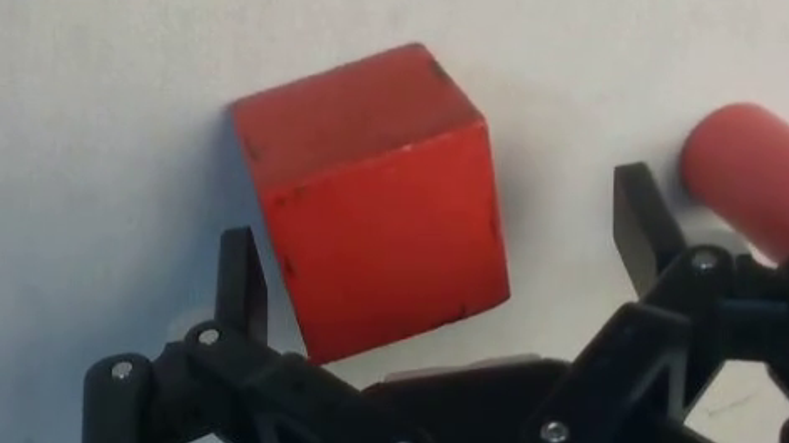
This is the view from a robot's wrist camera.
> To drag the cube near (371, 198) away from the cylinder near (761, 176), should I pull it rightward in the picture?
no
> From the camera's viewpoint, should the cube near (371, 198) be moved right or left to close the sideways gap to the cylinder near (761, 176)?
right
